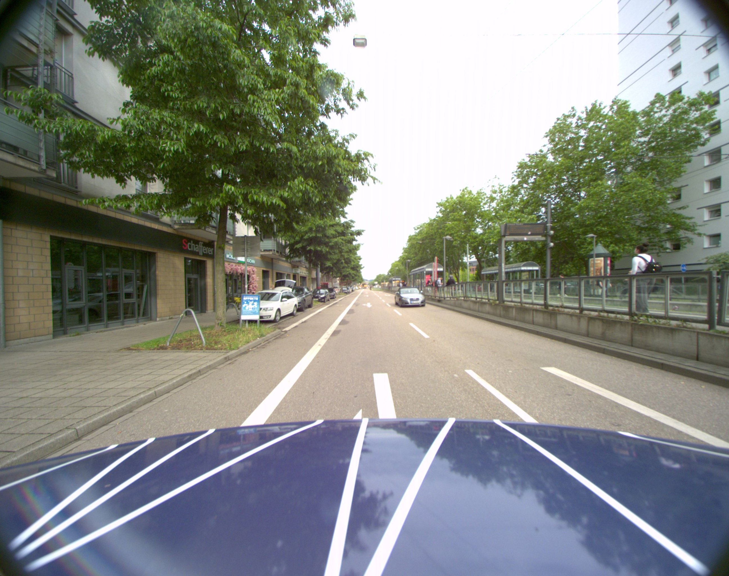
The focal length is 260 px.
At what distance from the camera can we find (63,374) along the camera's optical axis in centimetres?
488

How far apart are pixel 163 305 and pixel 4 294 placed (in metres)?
4.95

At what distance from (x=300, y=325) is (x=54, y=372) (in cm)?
734

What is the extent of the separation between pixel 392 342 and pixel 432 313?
7509 mm

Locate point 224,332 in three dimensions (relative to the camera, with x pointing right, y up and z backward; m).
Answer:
(-4.41, -1.30, -7.97)

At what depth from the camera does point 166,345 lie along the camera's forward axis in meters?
7.14

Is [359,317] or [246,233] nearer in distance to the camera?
[359,317]

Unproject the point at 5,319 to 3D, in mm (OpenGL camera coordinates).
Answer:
(-8956, -702, -6366)

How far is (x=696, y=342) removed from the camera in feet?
13.4

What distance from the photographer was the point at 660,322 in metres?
5.64

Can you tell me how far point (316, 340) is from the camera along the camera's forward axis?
836 cm

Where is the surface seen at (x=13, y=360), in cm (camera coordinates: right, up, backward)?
(-786, -156, -571)

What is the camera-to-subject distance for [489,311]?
36.0 feet

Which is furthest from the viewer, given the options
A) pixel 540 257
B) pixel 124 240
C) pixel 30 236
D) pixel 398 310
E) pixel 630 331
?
pixel 540 257

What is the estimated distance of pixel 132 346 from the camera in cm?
707

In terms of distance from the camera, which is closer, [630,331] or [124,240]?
[630,331]

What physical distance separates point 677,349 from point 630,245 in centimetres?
3272

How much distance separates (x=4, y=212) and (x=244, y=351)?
21.9 ft

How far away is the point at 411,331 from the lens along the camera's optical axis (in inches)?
366

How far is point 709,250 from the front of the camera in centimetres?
2573

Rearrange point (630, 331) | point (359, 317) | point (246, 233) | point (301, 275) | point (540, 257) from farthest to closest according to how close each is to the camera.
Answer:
1. point (540, 257)
2. point (301, 275)
3. point (246, 233)
4. point (359, 317)
5. point (630, 331)

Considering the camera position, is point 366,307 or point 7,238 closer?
point 7,238

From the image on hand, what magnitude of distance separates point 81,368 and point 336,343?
18.2 feet
